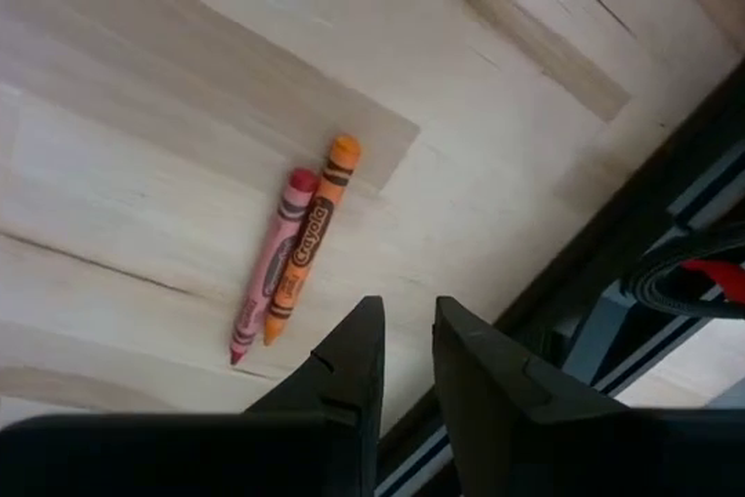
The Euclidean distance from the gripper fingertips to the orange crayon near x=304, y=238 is 5.8 centimetres.
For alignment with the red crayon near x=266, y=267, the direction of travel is left.
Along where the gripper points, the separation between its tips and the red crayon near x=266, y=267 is 4.9 centimetres.
